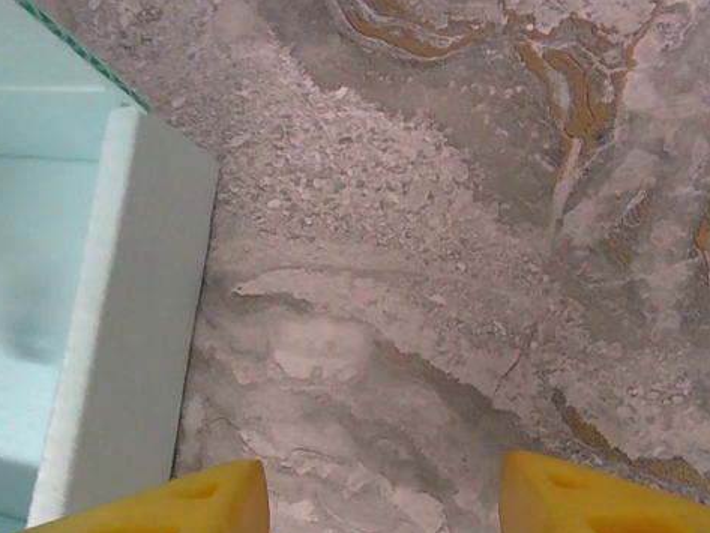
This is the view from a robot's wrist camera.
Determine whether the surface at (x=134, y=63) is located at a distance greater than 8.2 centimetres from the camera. Yes.
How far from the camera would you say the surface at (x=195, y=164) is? Roughly 14.0 centimetres.
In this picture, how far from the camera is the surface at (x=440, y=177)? Roughly 13.9 centimetres.
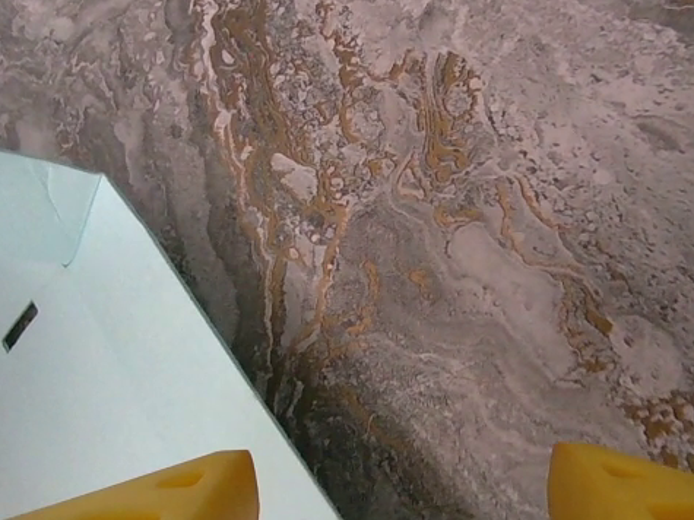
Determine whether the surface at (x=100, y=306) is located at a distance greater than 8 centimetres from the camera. Yes.
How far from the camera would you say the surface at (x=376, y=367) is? Roughly 13.8 centimetres.
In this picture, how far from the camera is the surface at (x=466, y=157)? Roughly 13.0 centimetres.
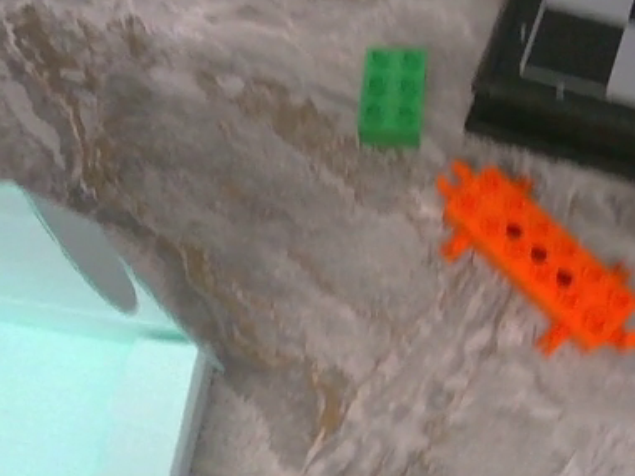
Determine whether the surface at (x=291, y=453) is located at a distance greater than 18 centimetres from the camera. Yes.
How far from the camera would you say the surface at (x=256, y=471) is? Roughly 29.9 centimetres.
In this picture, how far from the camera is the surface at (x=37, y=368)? Roughly 32.8 centimetres.
